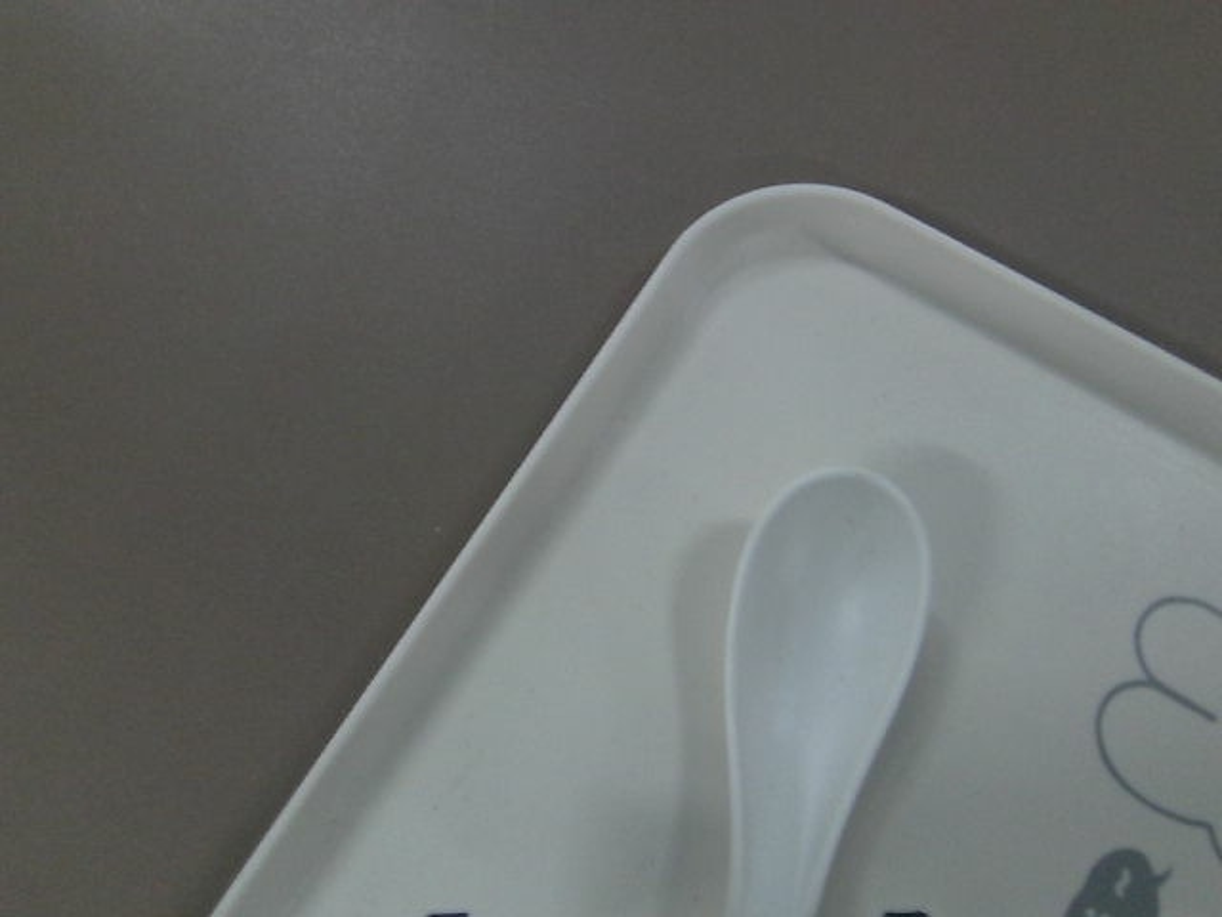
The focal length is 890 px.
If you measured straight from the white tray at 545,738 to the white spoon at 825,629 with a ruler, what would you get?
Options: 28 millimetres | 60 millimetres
60 millimetres
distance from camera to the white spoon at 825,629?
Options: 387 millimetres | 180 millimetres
180 millimetres
